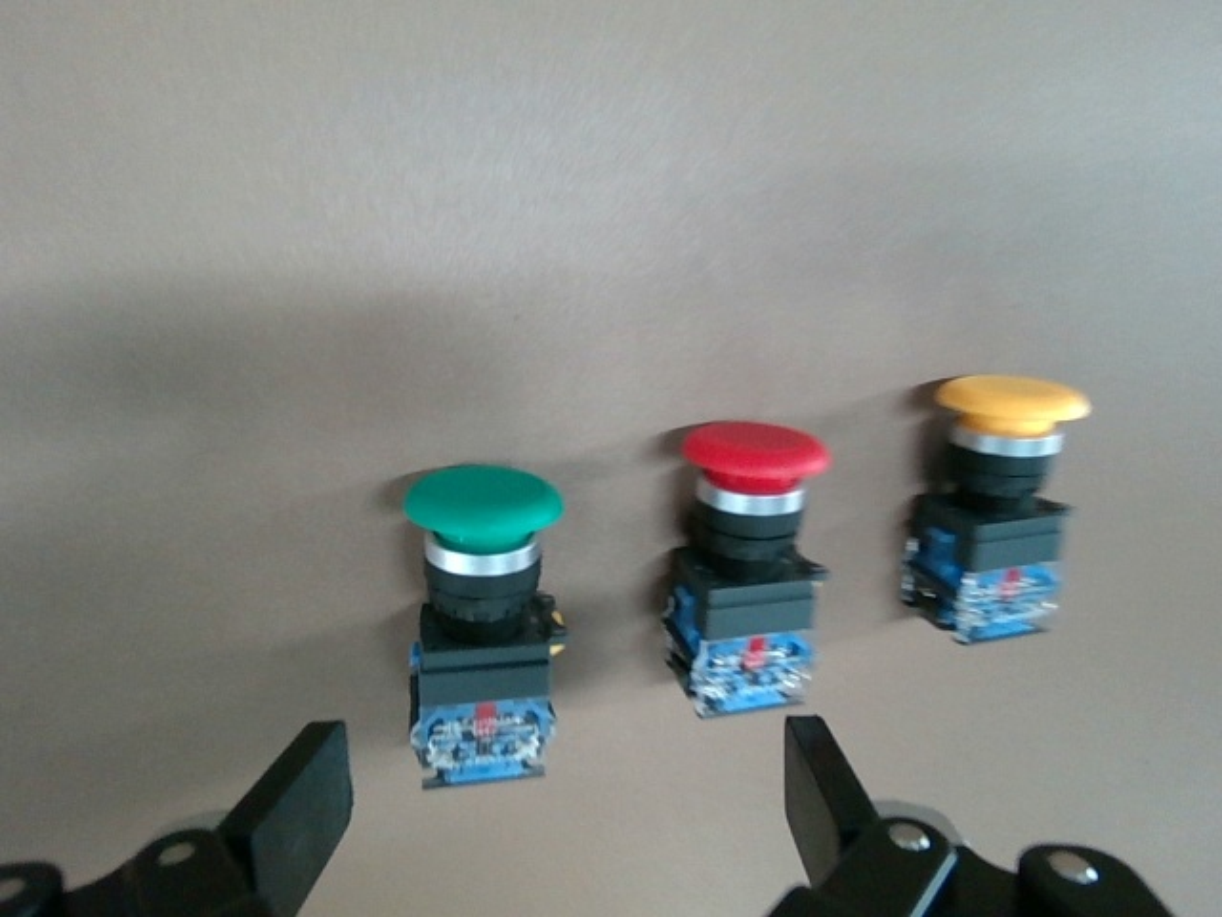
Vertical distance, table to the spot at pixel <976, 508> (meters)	0.019
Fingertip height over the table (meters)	0.052
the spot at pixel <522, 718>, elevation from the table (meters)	0.028
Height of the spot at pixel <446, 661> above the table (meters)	0.027
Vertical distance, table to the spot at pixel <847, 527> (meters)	0.000
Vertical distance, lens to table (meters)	0.193
